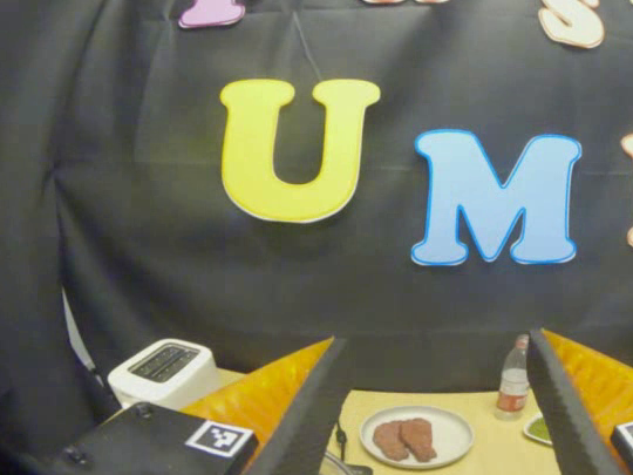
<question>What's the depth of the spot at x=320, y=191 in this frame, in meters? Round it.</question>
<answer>0.73 meters.</answer>
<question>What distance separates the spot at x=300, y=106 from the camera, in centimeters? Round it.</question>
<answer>73 centimeters.</answer>
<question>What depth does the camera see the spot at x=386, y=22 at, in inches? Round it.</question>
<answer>26 inches.</answer>
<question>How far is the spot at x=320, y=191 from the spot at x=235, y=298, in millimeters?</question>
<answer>337 millimeters.</answer>
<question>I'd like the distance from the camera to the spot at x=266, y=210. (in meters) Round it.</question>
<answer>0.76 meters.</answer>
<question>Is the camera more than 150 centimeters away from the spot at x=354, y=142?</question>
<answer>No.</answer>
